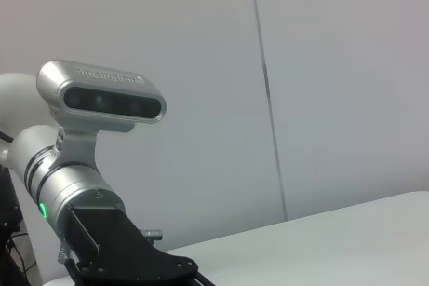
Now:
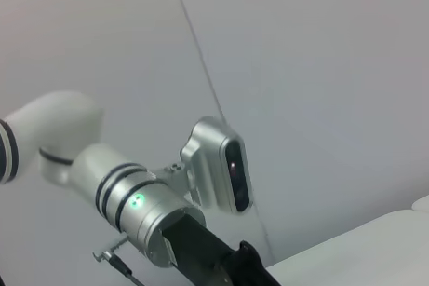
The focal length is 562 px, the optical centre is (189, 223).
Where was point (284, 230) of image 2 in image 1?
[300, 190]
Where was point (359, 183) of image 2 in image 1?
[386, 157]
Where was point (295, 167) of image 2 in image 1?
[325, 128]
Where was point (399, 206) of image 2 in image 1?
[420, 188]
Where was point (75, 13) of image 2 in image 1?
out of view
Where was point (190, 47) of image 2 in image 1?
out of view
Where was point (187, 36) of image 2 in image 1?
out of view
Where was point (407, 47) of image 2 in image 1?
out of view
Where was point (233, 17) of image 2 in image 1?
out of view
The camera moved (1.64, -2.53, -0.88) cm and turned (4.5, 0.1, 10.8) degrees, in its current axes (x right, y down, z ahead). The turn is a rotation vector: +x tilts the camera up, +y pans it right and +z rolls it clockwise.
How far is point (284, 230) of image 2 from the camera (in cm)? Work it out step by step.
Same point in image 1: (300, 190)
Lens distortion: small
Without the rotation = (300, 190) rotated by (-4.5, -0.1, -10.8) degrees = (295, 214)
Disparity in y = 214 - 230 = -16 px
Pixels from centre = 214 - 223 = -9 px
Depth = (focal length * move down - pixels from centre * move ahead) / disparity = (562 * (-2.53) - (-9) * (-0.88)) / (-16) = (-1421.86 - 7.92) / (-16) = -1429.78 / (-16) = 89.4 cm
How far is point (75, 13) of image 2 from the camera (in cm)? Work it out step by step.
Same point in image 1: out of view, so can't triangulate
Estimated depth: about 79.7 cm
